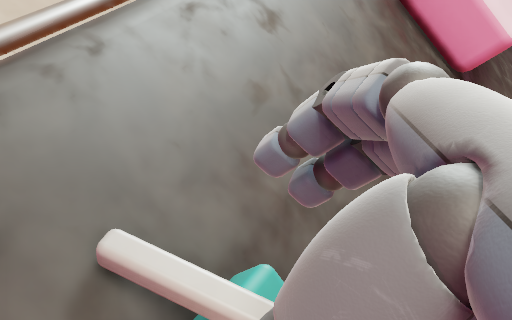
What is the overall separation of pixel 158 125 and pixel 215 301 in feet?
0.340

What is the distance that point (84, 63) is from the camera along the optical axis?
0.747 feet

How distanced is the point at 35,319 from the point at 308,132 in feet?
0.392

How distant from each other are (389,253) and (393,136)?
0.112 ft

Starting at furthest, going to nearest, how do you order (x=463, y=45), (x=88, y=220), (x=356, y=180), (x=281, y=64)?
(x=463, y=45), (x=281, y=64), (x=88, y=220), (x=356, y=180)

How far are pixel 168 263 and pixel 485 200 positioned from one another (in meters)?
0.139

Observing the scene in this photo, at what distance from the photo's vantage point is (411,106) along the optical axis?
0.095m

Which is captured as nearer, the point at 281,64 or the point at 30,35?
the point at 281,64

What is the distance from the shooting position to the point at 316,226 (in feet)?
0.929

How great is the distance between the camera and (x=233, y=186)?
25.5 centimetres

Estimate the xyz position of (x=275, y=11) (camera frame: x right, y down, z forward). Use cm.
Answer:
(1.5, -11.5, 35.7)

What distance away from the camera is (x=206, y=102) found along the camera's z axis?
269mm

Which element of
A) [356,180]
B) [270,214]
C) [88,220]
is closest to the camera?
[356,180]

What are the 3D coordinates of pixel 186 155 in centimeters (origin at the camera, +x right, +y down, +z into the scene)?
(-3.7, -0.2, 24.3)

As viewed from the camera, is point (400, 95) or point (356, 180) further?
point (356, 180)

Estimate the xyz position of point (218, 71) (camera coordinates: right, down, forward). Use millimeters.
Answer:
(-23, -55, 287)

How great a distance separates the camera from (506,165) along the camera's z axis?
65mm

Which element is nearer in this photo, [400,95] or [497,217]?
[497,217]

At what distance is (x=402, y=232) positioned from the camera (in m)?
0.069

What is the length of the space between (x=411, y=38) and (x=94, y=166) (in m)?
0.410

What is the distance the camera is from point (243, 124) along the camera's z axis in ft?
0.922

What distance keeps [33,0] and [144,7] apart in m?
1.163

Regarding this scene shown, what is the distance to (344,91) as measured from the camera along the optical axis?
13.5 centimetres
